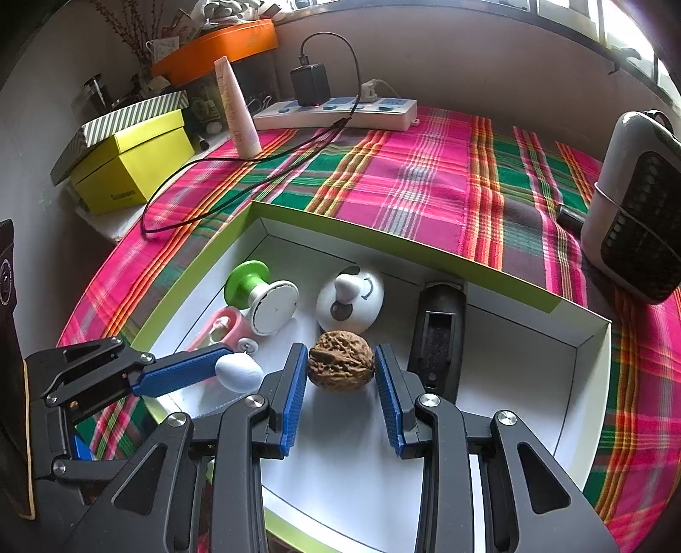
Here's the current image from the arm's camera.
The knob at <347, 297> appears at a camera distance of 5.1 in.
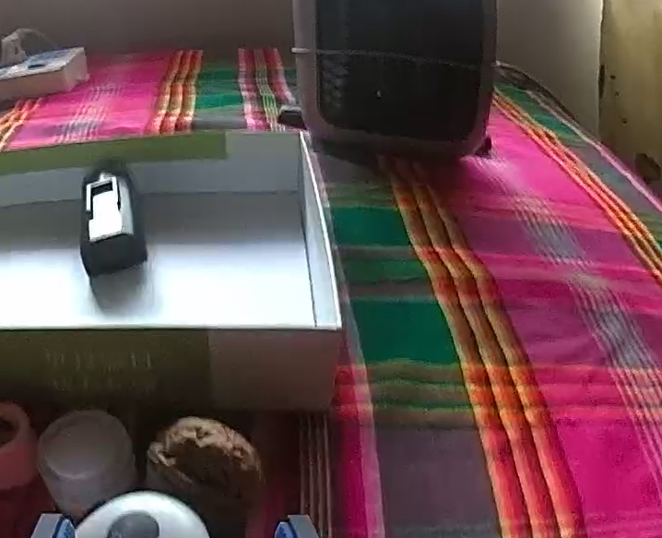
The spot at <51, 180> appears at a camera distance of 10.5 in.
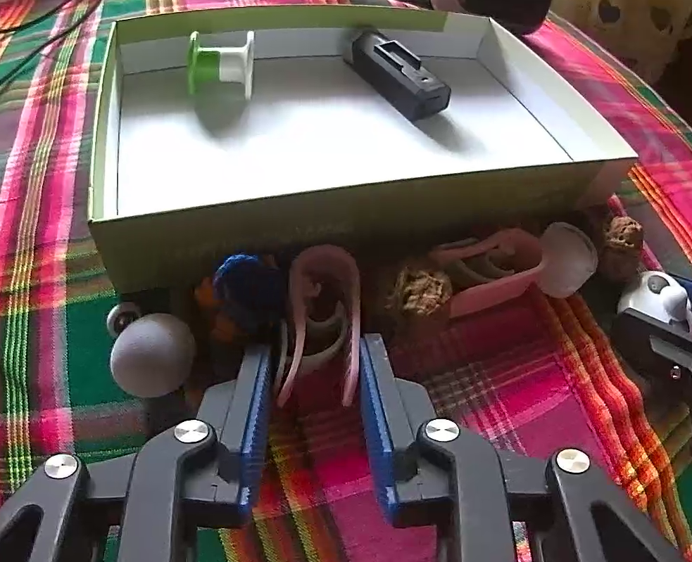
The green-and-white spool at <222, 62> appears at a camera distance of 7.0 in.
